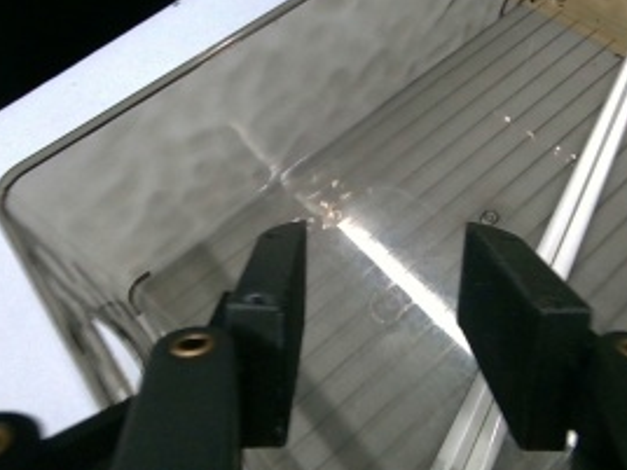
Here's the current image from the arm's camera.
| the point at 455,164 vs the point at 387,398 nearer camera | the point at 387,398 |
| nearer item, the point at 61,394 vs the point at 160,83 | the point at 160,83 |
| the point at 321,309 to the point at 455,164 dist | 8.3 centimetres |
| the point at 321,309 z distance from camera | 19.1 centimetres |
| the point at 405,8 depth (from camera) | 20.2 centimetres |
